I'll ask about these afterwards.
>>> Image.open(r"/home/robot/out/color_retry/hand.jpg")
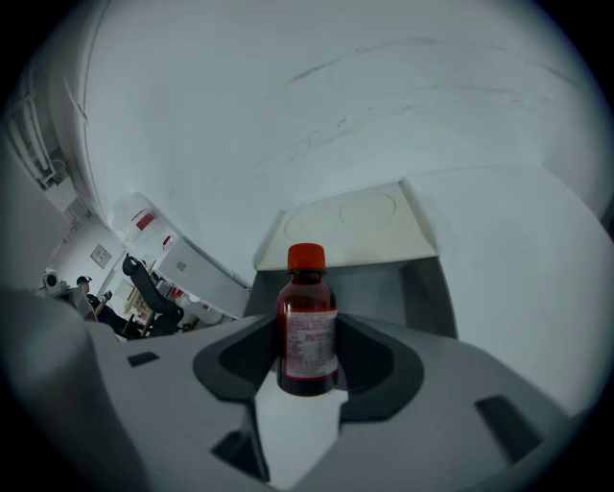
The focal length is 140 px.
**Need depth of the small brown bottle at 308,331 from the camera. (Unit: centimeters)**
8.5cm.

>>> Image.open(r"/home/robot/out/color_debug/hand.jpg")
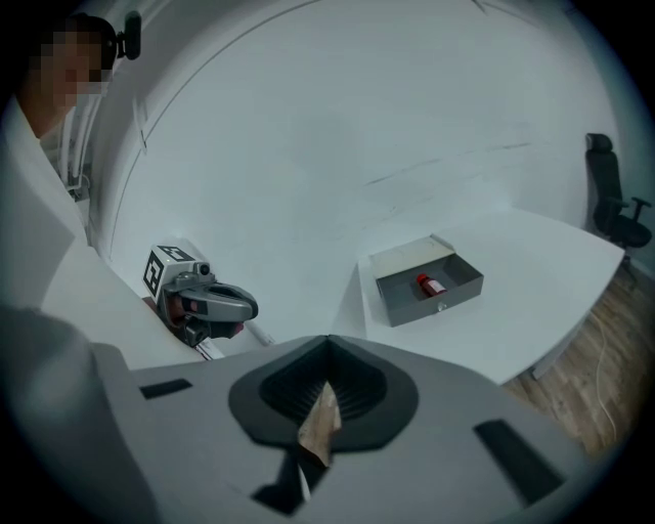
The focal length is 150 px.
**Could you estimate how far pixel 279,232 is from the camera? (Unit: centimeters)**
68.3cm.

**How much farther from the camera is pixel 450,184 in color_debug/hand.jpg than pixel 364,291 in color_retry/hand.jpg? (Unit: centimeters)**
32.1cm.

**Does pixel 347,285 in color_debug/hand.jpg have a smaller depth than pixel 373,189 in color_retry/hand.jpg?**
No.

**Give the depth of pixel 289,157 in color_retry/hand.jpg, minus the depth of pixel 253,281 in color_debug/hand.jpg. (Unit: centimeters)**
-48.5cm.

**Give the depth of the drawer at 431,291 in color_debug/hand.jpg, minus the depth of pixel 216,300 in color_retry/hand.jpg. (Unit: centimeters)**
-58.0cm.

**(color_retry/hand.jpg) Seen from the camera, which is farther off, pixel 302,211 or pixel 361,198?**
Pixel 302,211.

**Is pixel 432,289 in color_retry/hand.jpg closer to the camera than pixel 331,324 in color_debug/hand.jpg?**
Yes.

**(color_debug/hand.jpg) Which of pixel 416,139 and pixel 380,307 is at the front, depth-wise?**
Pixel 380,307.

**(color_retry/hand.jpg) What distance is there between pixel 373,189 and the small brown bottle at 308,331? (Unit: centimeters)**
21.3cm.

